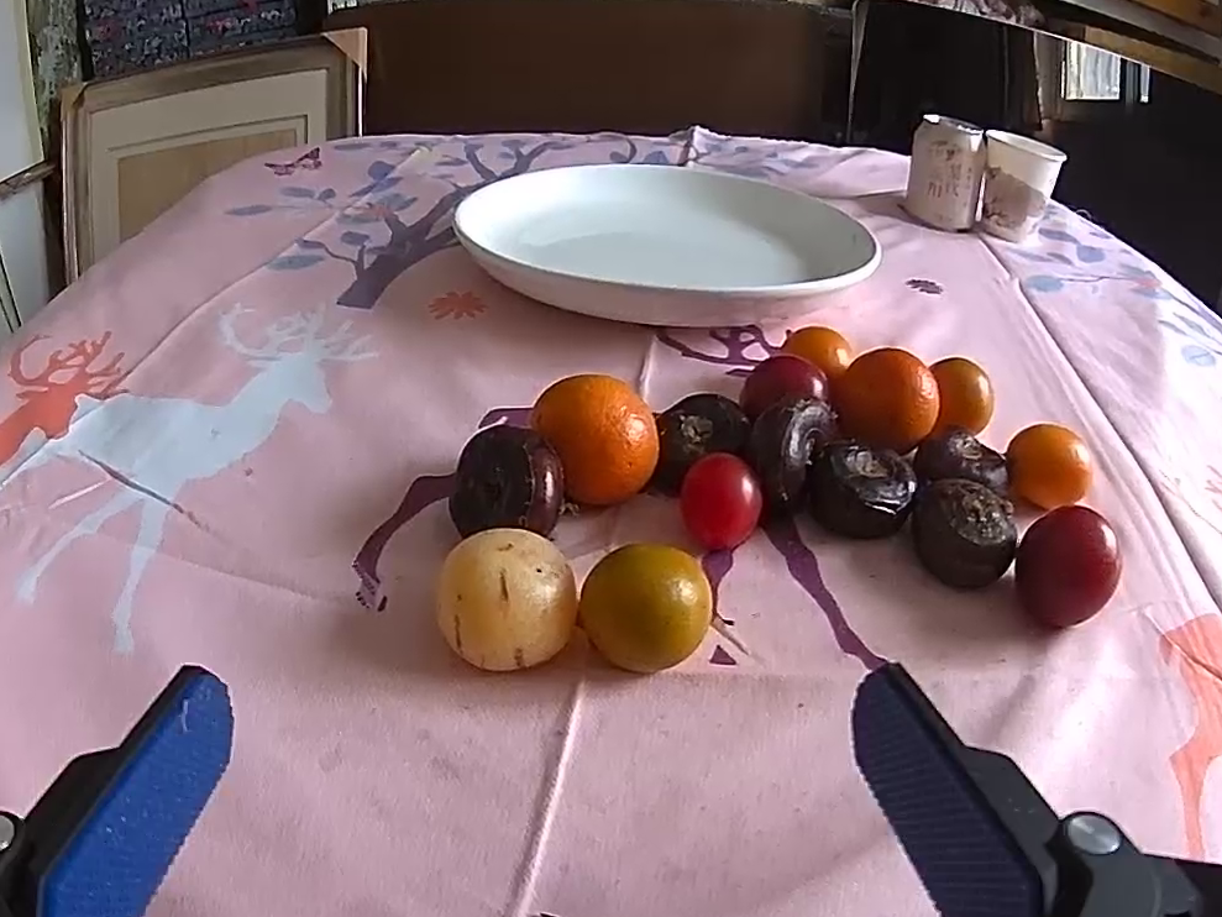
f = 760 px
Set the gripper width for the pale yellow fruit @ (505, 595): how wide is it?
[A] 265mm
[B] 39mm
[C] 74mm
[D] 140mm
[B] 39mm
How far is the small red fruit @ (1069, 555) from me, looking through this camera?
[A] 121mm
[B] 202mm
[B] 202mm
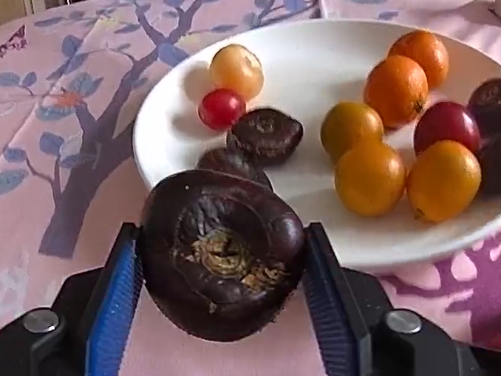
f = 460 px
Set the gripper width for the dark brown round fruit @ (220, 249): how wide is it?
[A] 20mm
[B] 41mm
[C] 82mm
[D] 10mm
[B] 41mm
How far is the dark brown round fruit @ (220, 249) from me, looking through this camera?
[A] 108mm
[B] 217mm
[A] 108mm
